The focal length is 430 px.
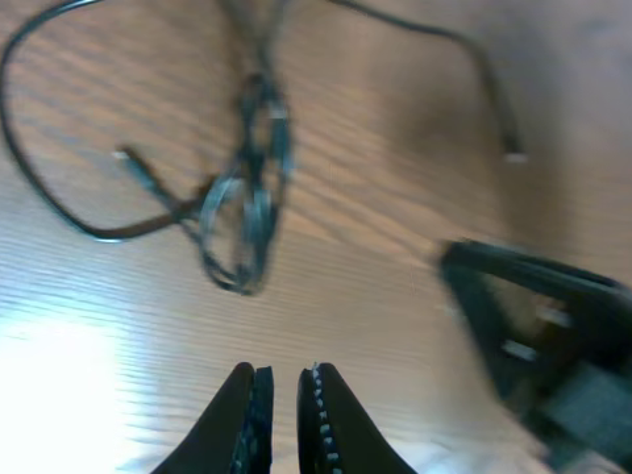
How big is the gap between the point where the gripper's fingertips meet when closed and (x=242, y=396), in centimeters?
2.1

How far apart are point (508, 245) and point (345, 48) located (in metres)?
0.26

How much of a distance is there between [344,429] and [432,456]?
447 millimetres

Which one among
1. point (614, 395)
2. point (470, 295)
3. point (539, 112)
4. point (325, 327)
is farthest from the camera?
point (539, 112)

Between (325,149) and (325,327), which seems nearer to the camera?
(325,149)

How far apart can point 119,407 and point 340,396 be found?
26.6 cm

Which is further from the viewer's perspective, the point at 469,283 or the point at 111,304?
the point at 111,304

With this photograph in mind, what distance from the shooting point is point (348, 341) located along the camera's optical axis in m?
0.37

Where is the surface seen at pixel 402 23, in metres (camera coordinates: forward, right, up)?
(0.330, 0.065, 0.163)

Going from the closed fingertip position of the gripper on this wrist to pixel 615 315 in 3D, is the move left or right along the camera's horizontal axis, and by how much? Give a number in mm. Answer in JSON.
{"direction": "right", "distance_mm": 118}

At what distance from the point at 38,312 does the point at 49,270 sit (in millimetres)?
27

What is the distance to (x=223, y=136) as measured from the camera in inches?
11.10

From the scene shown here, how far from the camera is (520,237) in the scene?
1.458 feet

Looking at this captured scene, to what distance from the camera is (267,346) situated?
1.082ft

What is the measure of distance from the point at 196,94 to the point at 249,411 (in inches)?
9.42

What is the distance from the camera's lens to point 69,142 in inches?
9.43

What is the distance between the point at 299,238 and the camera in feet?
1.06

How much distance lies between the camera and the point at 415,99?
35.0 cm

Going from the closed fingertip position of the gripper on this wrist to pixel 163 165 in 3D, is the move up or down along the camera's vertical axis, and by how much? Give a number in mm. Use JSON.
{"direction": "up", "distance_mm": 80}

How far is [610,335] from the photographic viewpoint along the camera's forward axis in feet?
0.54

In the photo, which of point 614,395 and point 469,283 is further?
point 469,283

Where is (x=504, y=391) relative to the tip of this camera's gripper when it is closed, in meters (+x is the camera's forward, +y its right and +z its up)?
(0.094, 0.089, -0.033)

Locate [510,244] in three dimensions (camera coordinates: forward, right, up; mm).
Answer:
(439, 192, -7)

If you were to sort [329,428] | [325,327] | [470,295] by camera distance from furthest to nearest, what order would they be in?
[325,327] → [470,295] → [329,428]

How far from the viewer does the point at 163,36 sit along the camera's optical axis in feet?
0.83

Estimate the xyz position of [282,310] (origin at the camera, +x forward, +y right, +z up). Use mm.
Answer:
(330, -27, -56)

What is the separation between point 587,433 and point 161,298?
23.9cm
